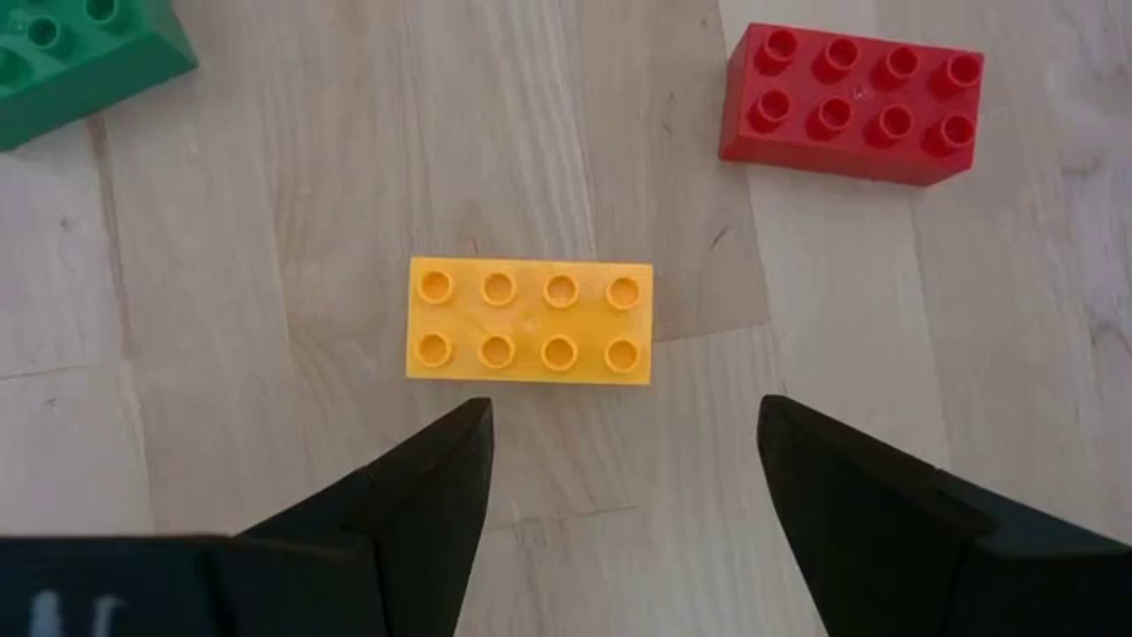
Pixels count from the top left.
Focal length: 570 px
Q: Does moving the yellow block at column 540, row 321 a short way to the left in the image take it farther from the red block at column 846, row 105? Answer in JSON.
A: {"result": "yes"}
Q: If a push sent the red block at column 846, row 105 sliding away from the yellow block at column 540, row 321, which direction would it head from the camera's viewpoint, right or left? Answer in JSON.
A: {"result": "right"}
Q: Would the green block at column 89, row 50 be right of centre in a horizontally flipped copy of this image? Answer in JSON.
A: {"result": "yes"}
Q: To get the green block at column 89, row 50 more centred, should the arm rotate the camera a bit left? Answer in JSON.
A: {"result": "yes"}
